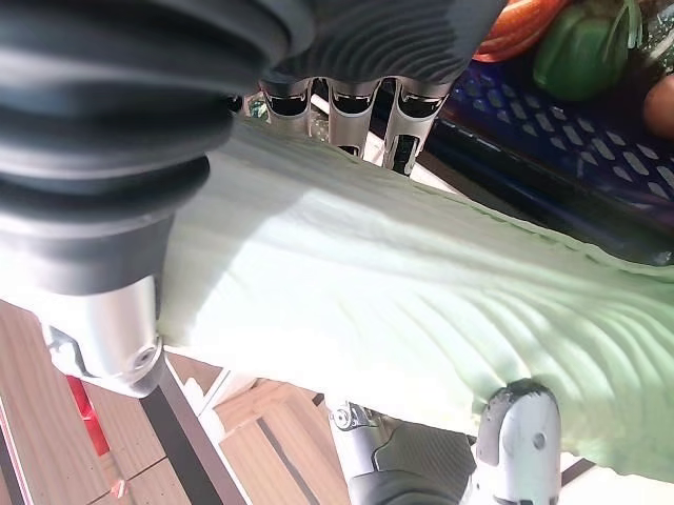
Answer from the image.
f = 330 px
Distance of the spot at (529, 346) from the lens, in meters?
0.088 meters

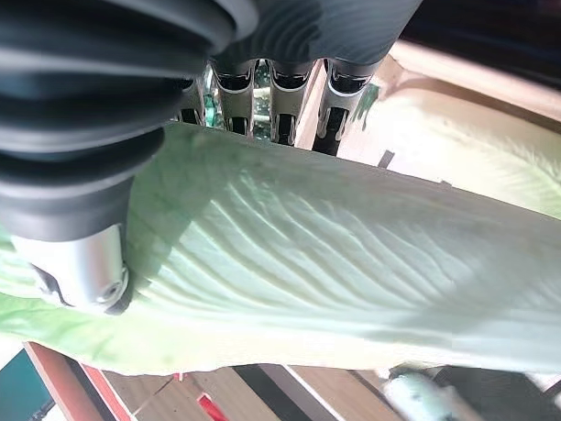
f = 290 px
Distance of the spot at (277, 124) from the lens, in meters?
0.154 meters

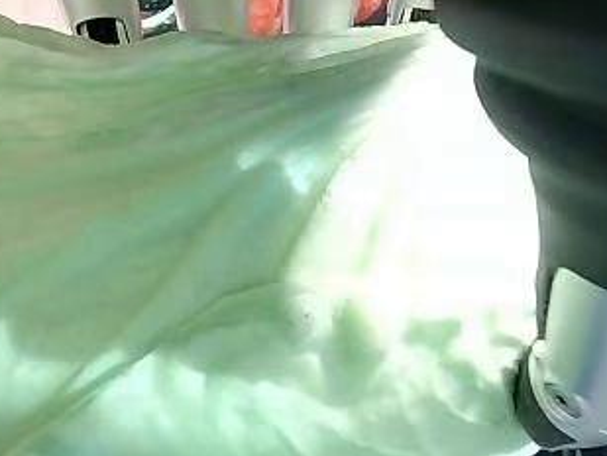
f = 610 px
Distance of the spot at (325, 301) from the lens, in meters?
0.112 meters

